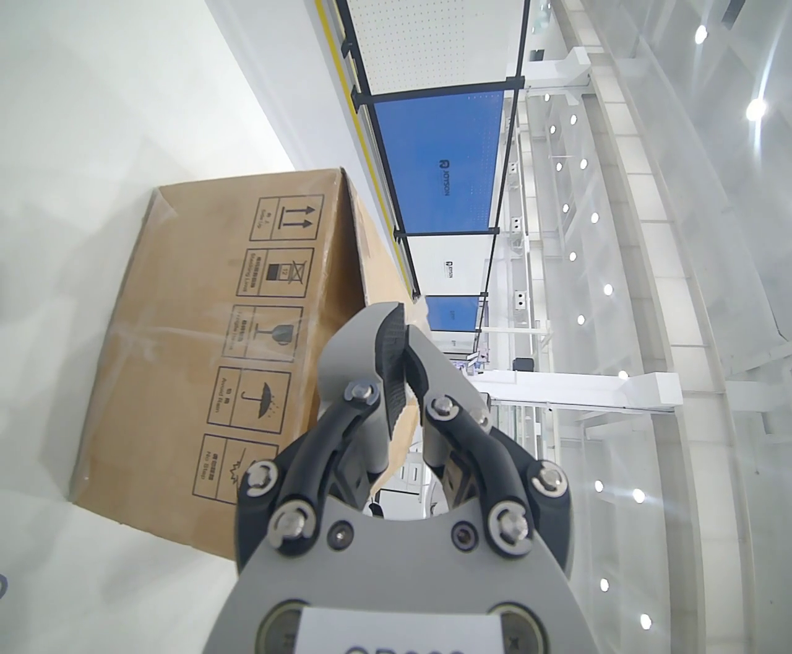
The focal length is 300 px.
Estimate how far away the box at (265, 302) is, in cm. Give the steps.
Real size ~ 23.6 cm
Edges: (181, 542), (311, 171)
Apparent size = sqrt((311 - 181)**2 + (542 - 171)**2) = 393 px
Distance from the camera = focal length * real size / apparent size = 300 * 23.6 / 393 = 18.0 cm
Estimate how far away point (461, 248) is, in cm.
351.3
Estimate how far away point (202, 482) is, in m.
0.157
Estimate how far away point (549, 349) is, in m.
6.087
